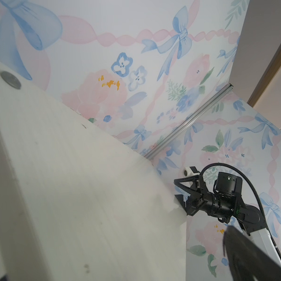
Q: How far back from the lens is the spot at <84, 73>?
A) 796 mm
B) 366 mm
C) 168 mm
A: B
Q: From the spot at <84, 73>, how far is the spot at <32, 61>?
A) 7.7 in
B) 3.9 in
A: B
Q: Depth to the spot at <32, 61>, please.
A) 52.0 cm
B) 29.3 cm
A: B
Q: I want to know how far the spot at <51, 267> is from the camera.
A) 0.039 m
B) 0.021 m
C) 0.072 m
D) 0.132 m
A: C
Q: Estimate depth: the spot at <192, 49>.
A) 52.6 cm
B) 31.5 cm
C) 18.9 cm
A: A
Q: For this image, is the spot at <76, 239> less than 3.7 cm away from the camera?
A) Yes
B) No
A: B
